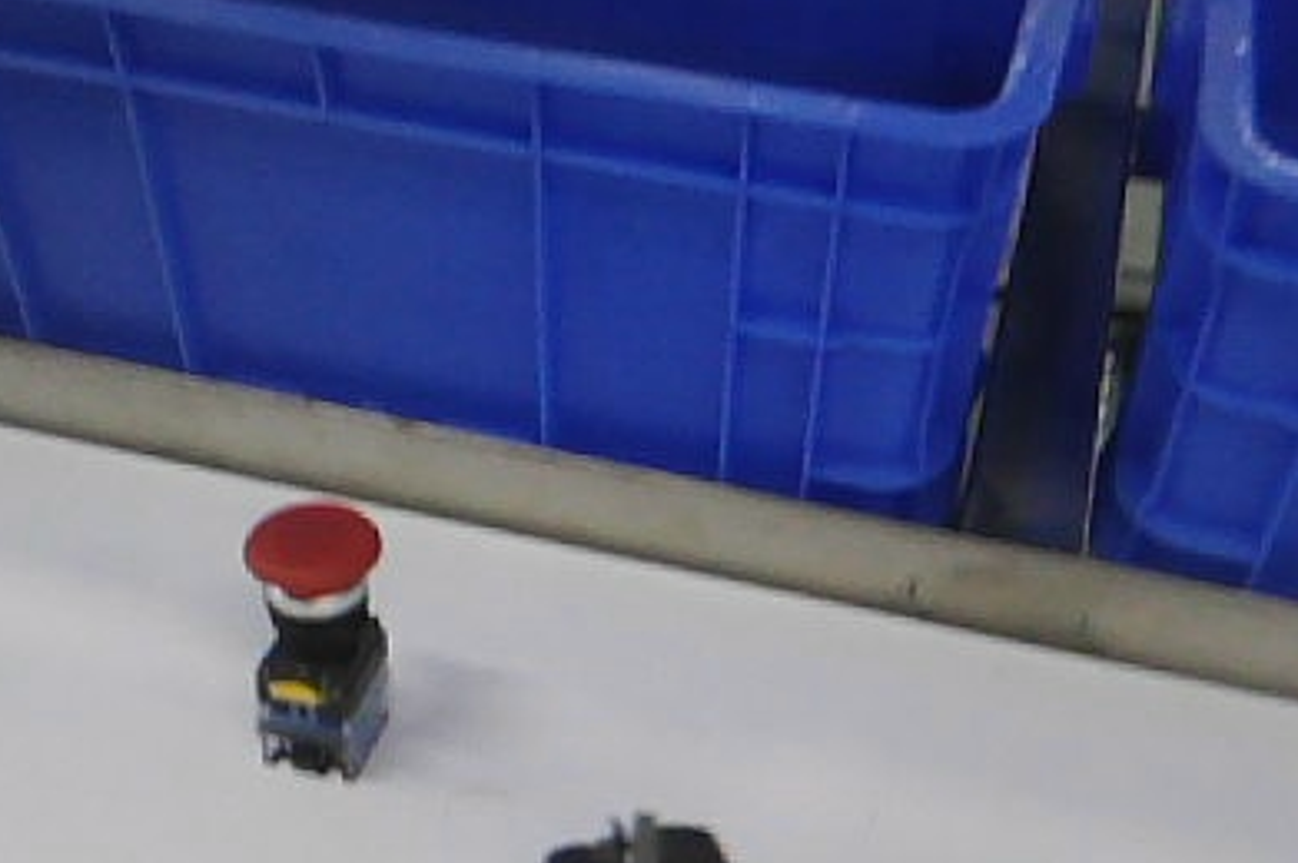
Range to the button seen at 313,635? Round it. 46 centimetres
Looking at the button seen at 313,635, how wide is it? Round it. 3 centimetres
